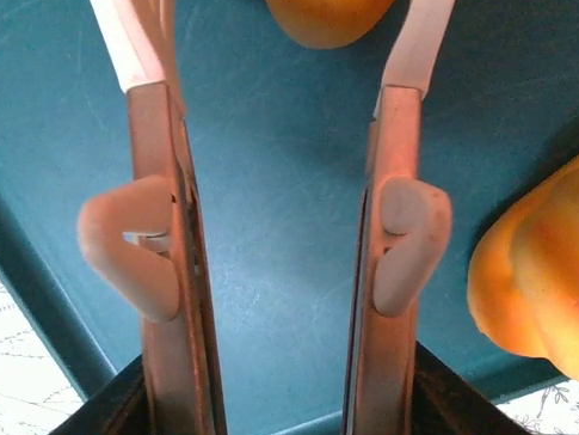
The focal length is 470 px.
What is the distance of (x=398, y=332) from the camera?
0.247ft

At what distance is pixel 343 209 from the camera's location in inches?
6.16

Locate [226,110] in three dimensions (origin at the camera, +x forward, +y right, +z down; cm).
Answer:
(14.7, -2.0, -3.4)

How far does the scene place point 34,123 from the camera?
0.491 feet

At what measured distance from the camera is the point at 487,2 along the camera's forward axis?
0.137m

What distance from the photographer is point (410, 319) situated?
76 millimetres

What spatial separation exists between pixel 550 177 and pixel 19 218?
178 millimetres

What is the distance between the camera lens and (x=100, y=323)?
17.2 cm

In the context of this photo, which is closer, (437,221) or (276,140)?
(437,221)

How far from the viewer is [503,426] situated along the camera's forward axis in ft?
0.211

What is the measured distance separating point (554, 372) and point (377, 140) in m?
0.134

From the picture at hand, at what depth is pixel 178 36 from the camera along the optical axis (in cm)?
14.1

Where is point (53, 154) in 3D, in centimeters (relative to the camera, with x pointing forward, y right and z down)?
(15.3, -8.0, -2.1)

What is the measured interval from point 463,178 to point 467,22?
0.157 ft

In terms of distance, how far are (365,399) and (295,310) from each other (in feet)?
0.304

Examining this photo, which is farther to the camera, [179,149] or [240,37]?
[240,37]

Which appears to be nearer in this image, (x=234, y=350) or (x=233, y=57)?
(x=233, y=57)
